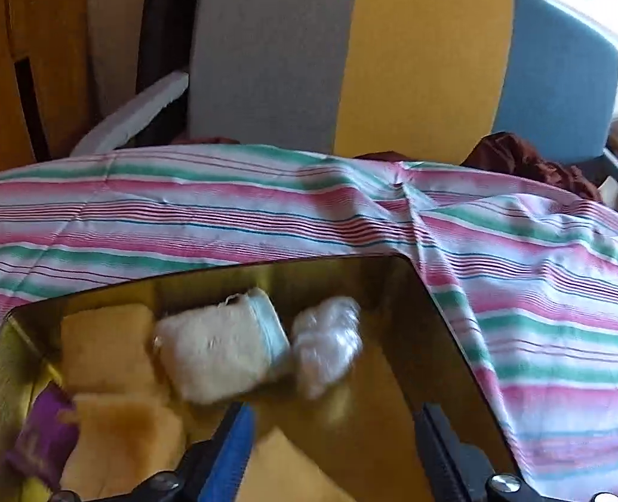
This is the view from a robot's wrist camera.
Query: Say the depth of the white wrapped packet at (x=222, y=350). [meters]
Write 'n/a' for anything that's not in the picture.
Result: 0.185
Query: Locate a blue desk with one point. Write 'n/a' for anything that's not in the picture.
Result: n/a
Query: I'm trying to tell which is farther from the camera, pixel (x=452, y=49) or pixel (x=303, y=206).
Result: pixel (x=452, y=49)
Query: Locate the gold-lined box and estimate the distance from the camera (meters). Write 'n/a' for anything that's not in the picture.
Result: (x=432, y=306), 0.200 m
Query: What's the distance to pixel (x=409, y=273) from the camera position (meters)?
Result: 0.223
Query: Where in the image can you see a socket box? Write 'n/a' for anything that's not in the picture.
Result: n/a
